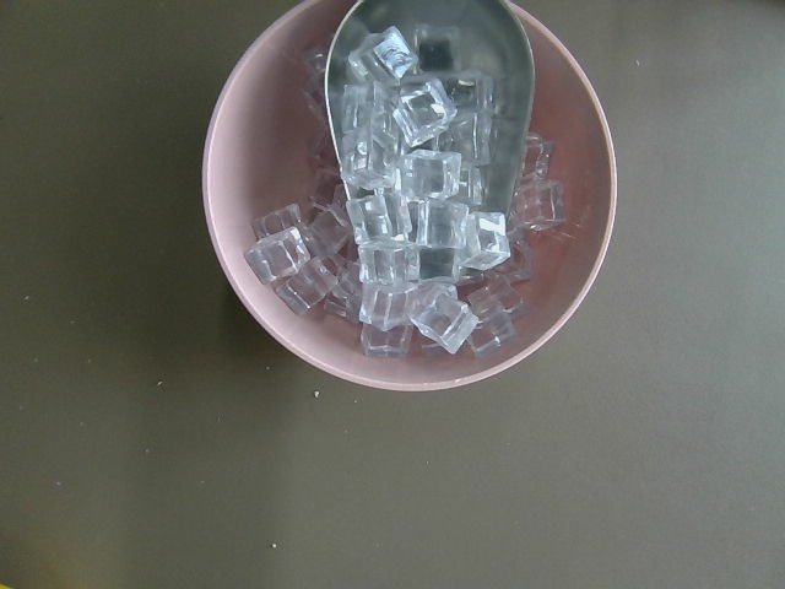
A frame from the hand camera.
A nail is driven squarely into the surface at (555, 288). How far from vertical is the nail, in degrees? 79°
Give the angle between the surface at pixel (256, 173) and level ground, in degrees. 71°
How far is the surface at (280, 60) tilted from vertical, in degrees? 10°
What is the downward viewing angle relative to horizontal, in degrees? 87°
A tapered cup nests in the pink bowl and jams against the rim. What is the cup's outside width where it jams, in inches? 8 in
